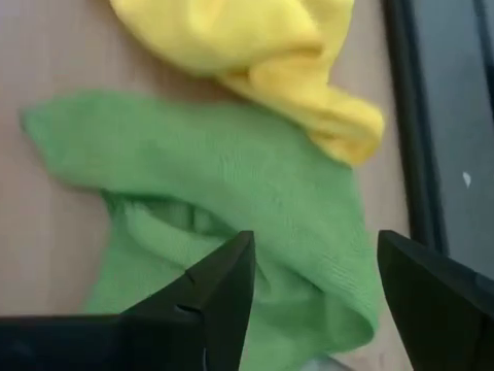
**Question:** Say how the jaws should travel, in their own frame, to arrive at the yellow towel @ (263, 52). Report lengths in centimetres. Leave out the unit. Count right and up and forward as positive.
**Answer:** [-2.2, 6.1, 9.7]

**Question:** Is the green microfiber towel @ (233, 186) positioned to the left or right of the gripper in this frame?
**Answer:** left

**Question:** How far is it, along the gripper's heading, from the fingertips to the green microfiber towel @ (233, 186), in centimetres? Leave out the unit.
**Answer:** 8.1

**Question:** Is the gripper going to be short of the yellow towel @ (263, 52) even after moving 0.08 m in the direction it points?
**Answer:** Yes.

